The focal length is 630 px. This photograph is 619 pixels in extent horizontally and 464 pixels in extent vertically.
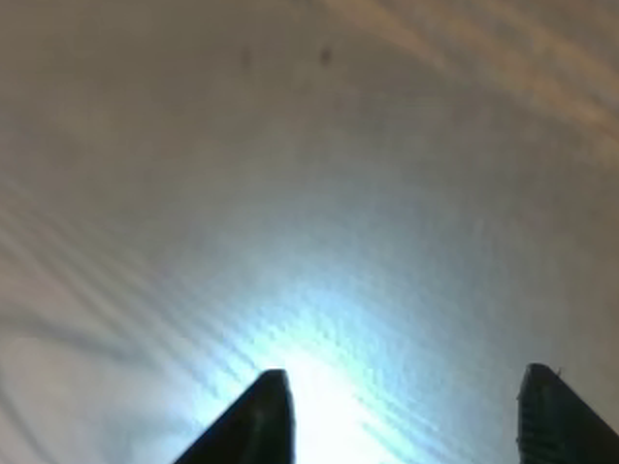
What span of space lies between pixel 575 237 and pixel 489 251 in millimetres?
34

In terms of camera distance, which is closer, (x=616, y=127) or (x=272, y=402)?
(x=272, y=402)

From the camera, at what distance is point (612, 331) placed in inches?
9.18

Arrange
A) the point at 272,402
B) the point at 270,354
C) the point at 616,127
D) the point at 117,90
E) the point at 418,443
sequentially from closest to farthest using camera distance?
1. the point at 272,402
2. the point at 616,127
3. the point at 418,443
4. the point at 270,354
5. the point at 117,90

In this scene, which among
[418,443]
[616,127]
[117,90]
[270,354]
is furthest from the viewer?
[117,90]

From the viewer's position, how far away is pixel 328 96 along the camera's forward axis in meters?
0.275

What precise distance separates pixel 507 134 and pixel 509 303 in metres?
0.068

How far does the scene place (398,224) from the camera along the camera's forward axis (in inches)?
10.41

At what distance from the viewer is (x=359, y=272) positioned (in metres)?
0.271

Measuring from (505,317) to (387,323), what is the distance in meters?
0.050

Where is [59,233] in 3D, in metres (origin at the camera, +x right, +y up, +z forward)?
(-0.120, 0.000, 0.329)

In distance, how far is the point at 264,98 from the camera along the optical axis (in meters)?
0.286

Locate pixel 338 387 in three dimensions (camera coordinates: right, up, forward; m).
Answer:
(0.014, -0.066, 0.276)

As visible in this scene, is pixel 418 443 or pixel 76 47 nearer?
pixel 418 443

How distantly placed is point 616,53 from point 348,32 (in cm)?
11.2

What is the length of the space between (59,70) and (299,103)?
0.130m

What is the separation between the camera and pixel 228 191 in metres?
0.294

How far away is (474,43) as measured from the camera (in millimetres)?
250

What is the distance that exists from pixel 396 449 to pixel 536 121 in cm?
14.8

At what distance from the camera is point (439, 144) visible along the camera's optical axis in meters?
0.257

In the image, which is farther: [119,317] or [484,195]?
[119,317]

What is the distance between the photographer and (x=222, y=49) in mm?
294

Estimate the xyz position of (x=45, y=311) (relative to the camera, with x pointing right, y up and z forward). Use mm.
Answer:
(-127, -38, 333)
